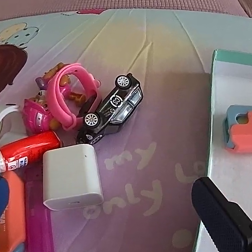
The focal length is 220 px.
How wide does the hand have to open to take the black toy car located at x=112, y=111? Give it in centimeters. Leave out the unit. 2.5
Guess the length of the black toy car located at x=112, y=111. Give it in centimeters. Leave out the unit. 7.0
how far is the red bottle located at x=23, y=150 from the white charger cube located at x=71, y=177 in real life
Give it in centimeters. Leave out the unit. 4.5
Can you see whether the black toy car located at x=112, y=111 or the orange box located at x=9, y=219 is farther from the camera? black toy car
From this vantage point, how far off is the pink watch located at x=73, y=93? Give it in centimeters. Leave out the unit. 22.2
